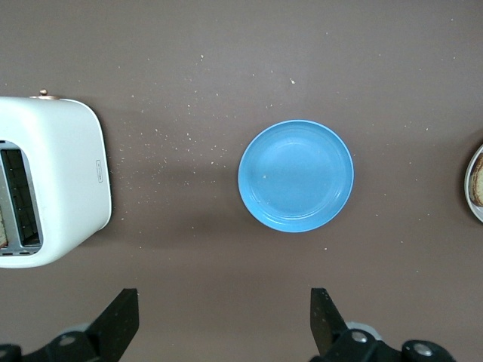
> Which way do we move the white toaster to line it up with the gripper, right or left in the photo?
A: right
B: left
A
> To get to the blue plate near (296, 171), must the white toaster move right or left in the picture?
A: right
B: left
A
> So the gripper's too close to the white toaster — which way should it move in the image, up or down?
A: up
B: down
B
